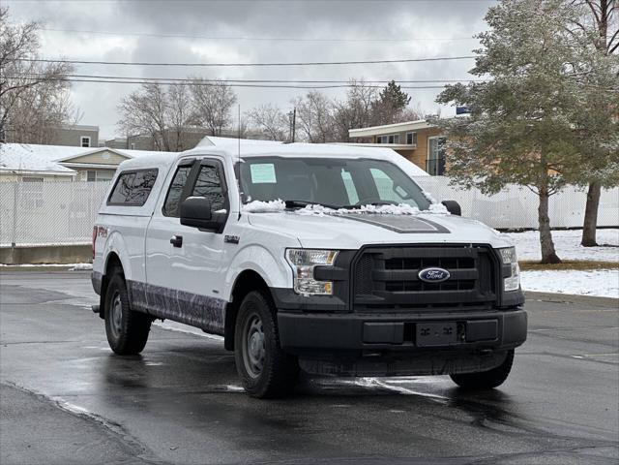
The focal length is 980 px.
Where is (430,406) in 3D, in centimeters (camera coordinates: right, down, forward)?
(95, 136, 766)

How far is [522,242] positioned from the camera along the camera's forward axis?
35.2m

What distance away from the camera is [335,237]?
23.8 ft

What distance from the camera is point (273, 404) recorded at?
7605mm

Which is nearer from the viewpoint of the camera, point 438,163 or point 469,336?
point 469,336

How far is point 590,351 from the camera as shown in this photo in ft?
37.8

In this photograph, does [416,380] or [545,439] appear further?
[416,380]

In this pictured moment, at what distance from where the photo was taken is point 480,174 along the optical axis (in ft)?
92.2

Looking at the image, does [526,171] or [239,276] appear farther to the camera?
[526,171]

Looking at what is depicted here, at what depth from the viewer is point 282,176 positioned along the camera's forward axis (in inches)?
339

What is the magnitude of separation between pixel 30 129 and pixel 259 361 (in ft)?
201

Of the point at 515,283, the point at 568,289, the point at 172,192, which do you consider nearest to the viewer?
the point at 515,283

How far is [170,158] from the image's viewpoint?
996 centimetres

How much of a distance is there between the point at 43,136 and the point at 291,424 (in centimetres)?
7069

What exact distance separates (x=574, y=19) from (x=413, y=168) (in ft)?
62.7

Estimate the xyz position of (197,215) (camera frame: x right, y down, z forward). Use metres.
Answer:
(-0.94, -0.14, 8.27)

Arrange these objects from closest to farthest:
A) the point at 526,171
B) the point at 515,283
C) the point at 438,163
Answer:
the point at 515,283 < the point at 526,171 < the point at 438,163

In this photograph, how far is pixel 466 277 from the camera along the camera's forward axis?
7.41m

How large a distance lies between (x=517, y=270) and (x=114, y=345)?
184 inches

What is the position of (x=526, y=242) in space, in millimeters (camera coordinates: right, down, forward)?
(7801, 365, 35188)

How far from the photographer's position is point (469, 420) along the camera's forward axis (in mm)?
7113

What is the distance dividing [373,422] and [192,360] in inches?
140

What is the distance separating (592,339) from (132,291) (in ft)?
20.1
